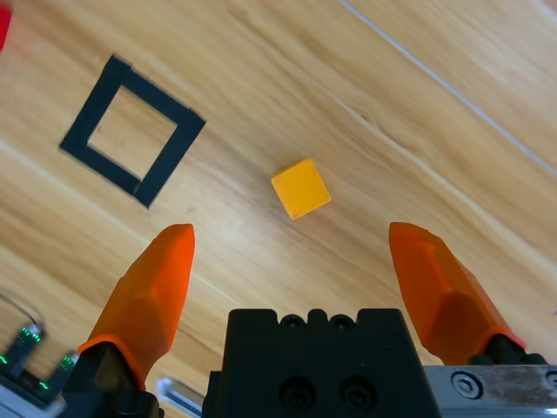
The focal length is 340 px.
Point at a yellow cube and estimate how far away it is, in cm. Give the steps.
Location: (301, 187)
Opposite edges: (289, 167), (312, 210)
Size in pixels = √((312 − 289)² + (210 − 167)²) = 49 px
Physical size ≈ 4.1 cm
Distance = focal length × physical size ÷ size in pixels = 340 × 4.1 ÷ 49 = 28.4 cm
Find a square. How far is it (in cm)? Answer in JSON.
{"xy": [169, 162], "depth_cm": 32.3}
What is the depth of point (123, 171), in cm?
32.5
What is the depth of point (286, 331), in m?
0.077
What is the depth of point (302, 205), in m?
0.289
